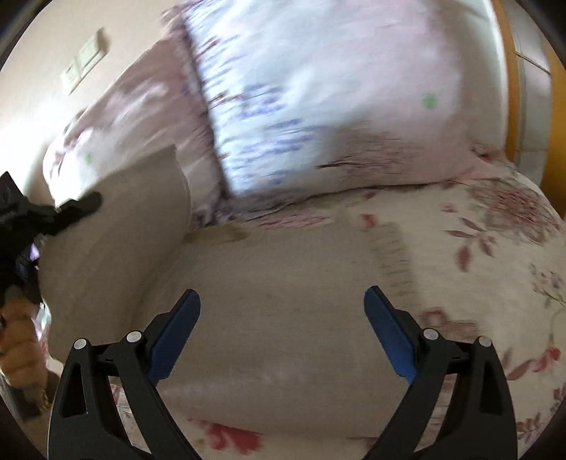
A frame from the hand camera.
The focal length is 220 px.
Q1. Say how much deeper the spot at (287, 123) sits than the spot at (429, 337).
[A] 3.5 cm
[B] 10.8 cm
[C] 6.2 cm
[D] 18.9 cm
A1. D

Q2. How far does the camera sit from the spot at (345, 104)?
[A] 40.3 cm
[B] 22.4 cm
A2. B

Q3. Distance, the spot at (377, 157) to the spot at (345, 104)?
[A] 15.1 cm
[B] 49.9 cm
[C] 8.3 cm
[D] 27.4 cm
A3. C

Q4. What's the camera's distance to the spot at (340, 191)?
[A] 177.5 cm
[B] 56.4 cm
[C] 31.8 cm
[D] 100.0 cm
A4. C

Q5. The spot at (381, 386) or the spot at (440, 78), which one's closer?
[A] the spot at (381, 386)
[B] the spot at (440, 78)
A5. A

